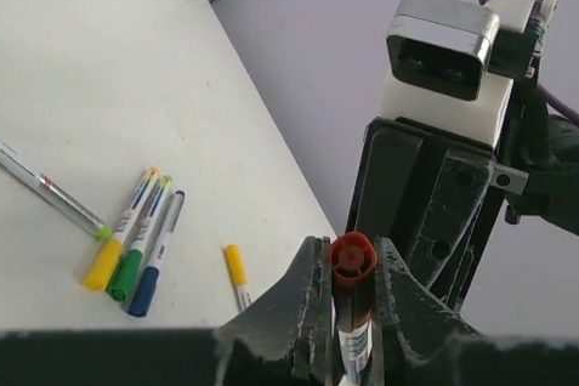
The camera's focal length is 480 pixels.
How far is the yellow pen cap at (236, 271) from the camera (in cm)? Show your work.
Physical span ≈ 4.0 cm
Edges: (230, 246), (240, 286)
Apparent span = √((240 - 230)² + (286 - 246)²) = 41 px
Distance = focal length × physical span / apparent span = 480 × 4.0 / 41 = 46.8 cm
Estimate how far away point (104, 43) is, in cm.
45.6
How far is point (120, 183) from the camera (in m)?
0.375
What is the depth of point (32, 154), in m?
0.313
